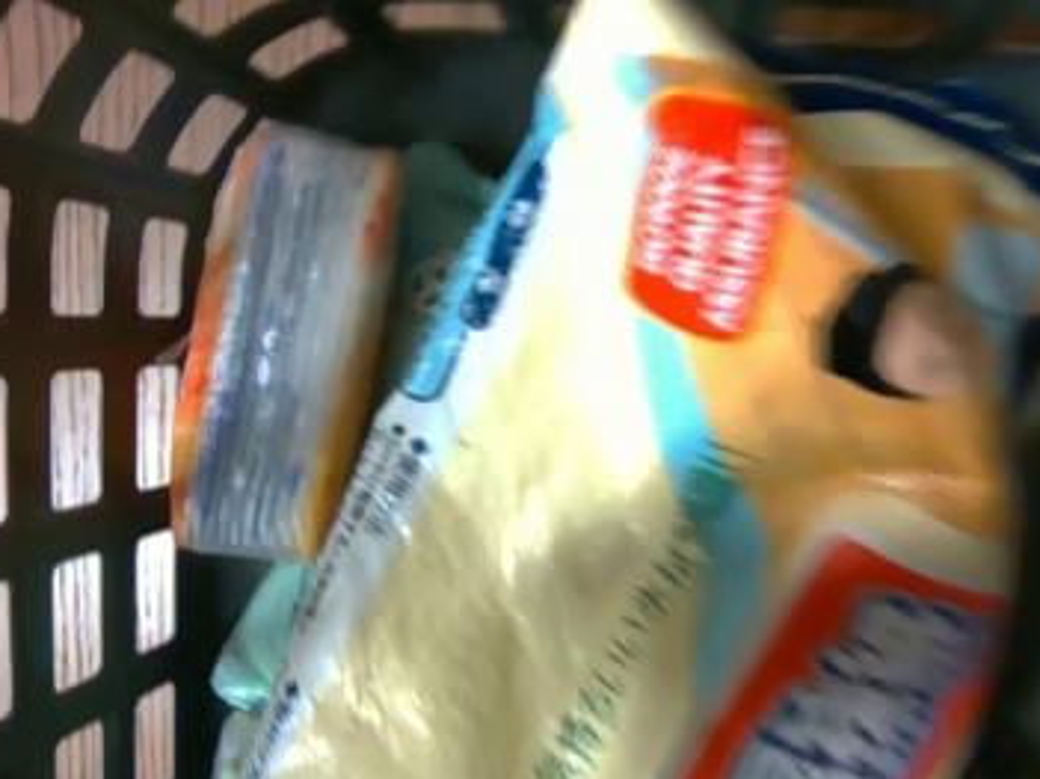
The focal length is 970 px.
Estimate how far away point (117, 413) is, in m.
0.188
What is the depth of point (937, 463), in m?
0.146
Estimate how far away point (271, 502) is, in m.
0.180
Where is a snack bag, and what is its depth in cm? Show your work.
Position in the image: (620, 718)
Edge pixels: (359, 467), (977, 719)
Span in pixels = √((977 - 359)² + (719 - 467)²) = 667 px
True span ≈ 11.1 cm
Distance from the camera = focal length · true span / span in pixels = 970 · 11.1 / 667 = 16.1 cm
